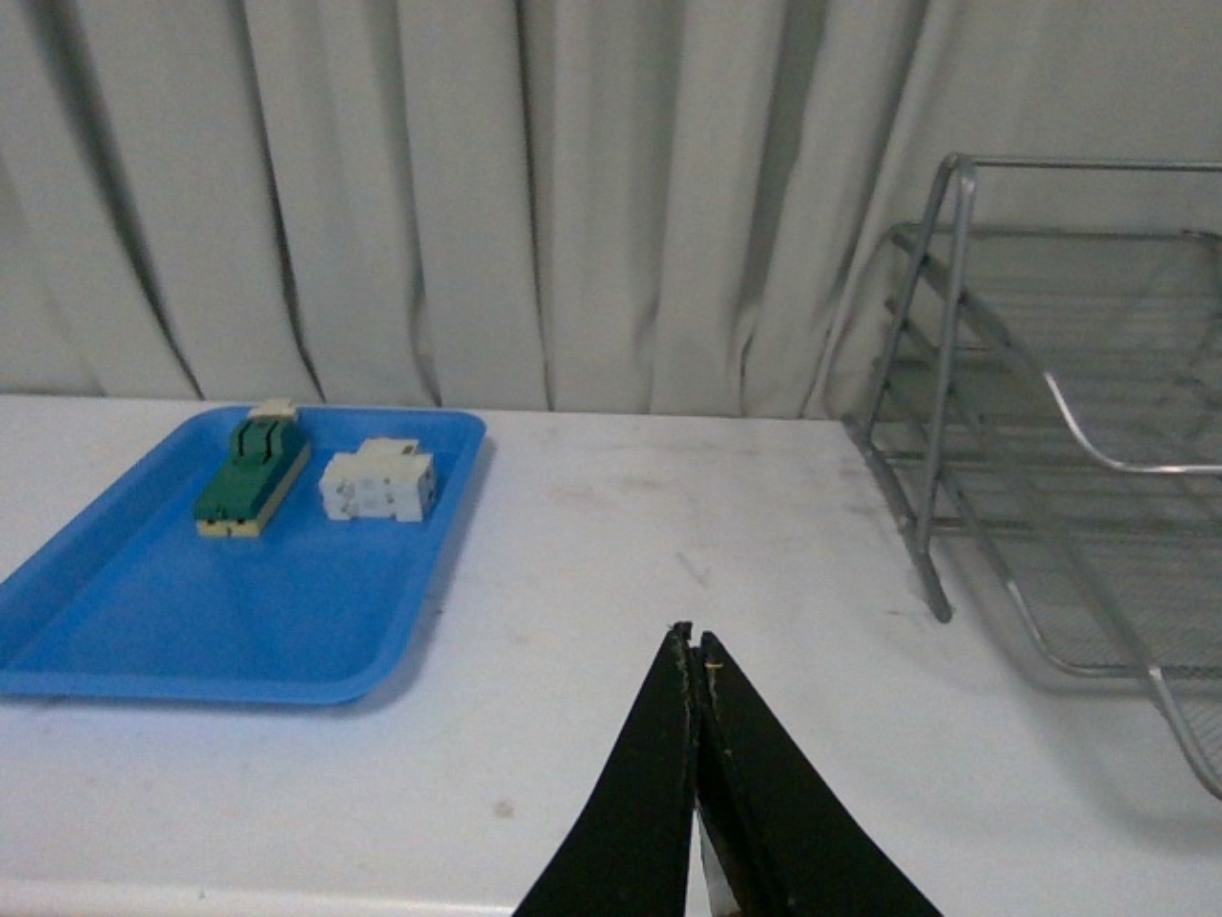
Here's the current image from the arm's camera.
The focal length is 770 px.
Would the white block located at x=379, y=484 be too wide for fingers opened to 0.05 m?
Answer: yes
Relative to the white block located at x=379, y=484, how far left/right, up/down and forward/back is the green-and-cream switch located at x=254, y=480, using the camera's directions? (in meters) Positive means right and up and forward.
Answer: (-0.099, 0.003, 0.016)
